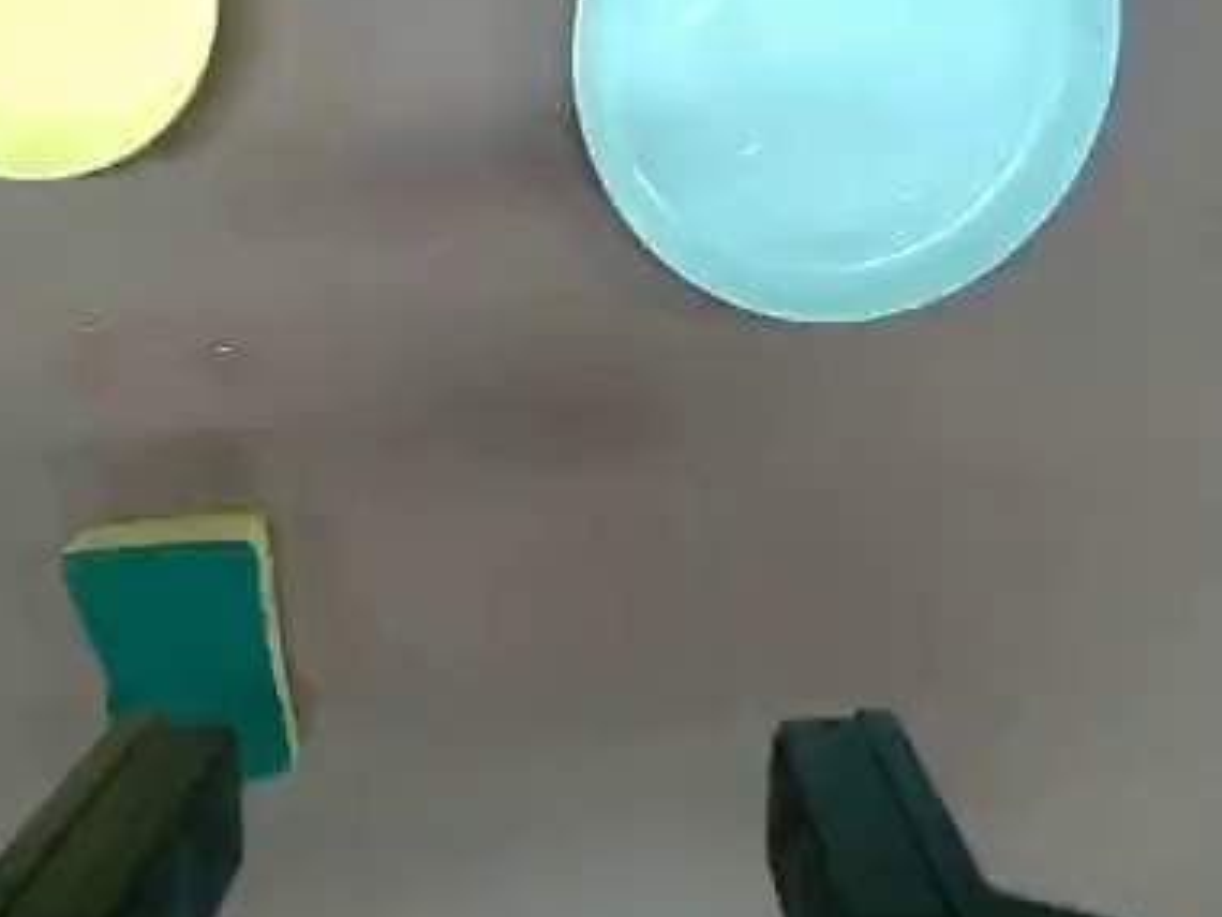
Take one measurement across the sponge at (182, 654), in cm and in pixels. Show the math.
Actual size ≈ 6.5 cm
Edges: (102, 666), (280, 640)
Size in the image = √((280 − 102)² + (666 − 640)²) = 180 px
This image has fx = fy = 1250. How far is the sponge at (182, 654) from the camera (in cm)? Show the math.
Depth = focal length × actual size ÷ size in the image = 1250 × 6.5 ÷ 180 = 45.1 cm
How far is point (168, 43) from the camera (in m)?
0.40
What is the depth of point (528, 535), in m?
0.48
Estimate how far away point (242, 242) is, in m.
0.43
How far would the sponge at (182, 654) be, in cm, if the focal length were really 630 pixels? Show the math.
Depth = focal length × actual size ÷ size in the image = 630 × 6.5 ÷ 180 = 22.8 cm
